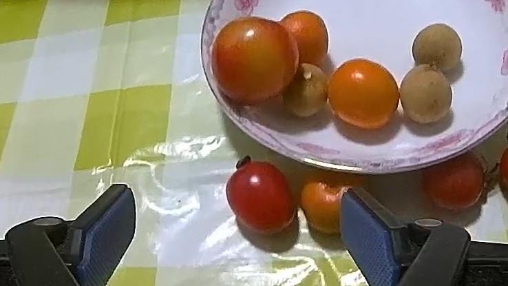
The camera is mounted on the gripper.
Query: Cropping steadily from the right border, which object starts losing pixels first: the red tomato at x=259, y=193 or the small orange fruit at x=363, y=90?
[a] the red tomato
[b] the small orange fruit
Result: [b]
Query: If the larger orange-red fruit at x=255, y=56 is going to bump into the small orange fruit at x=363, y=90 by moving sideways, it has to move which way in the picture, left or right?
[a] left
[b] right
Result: [b]
